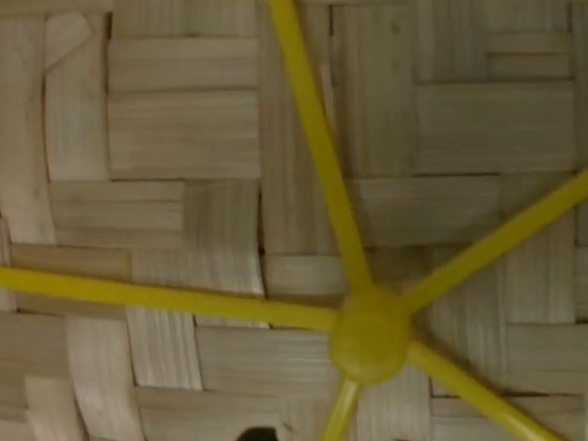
measured depth of the surface at <73, 275>: 0.19 m
the surface at <551, 87> camera distance: 0.17 m
the surface at <282, 164> range from camera: 0.18 m
spatial distance the surface at <568, 394> to the surface at <255, 205>: 0.08 m
est. distance the surface at <200, 334> to the surface at <551, 87>: 0.09 m
the surface at <329, 136> ↔ the surface at <282, 164> distance: 0.01 m
